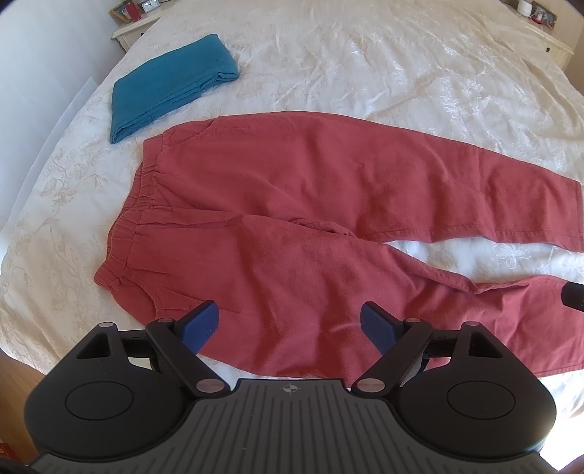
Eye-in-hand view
The surface at (129, 163) sits 18 inches from the camera.
The estimated distance from the surface at (266, 45) to the surface at (307, 43) is 4 inches.
The image puts the surface at (452, 61) at a depth of 18 inches.
The surface at (180, 284) is at a depth of 14 inches.
